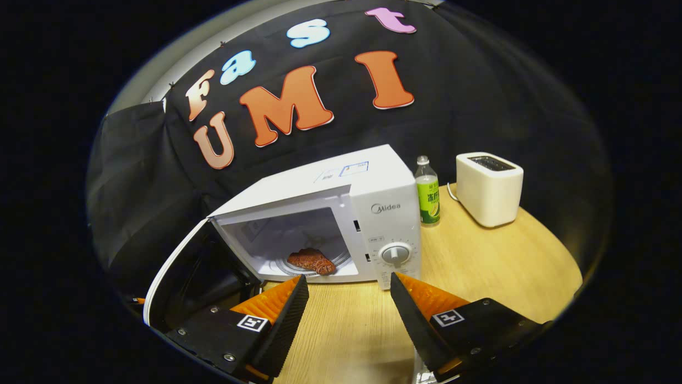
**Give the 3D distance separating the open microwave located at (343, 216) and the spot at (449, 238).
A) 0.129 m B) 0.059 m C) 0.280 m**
C

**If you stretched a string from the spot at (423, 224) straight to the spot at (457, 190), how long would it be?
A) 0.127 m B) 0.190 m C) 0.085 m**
B

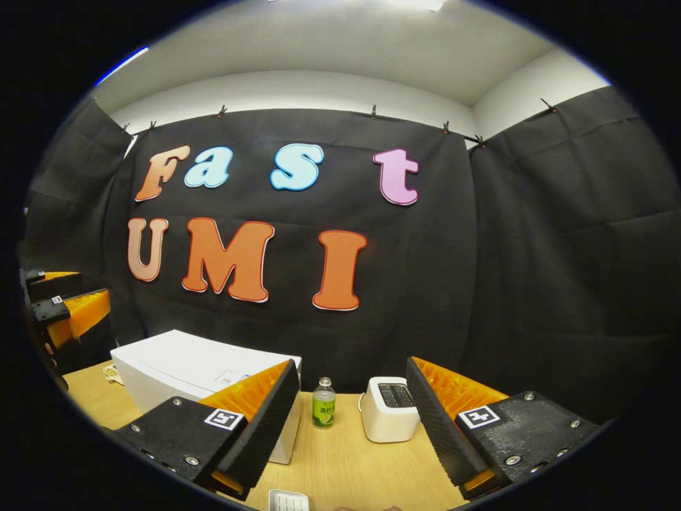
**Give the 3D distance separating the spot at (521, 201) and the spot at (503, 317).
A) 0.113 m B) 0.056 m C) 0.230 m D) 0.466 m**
D

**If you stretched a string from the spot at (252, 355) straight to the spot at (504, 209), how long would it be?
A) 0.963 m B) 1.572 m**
A

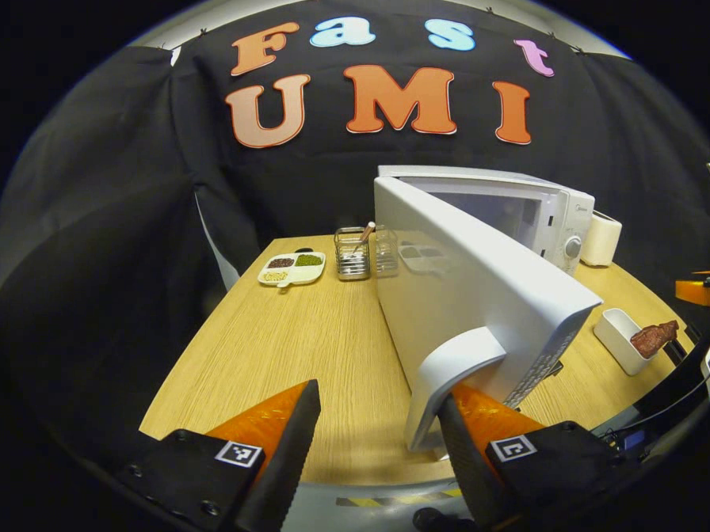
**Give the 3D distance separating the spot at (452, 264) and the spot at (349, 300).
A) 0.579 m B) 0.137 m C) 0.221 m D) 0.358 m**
D

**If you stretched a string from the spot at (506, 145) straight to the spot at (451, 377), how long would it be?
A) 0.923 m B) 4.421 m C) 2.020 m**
A

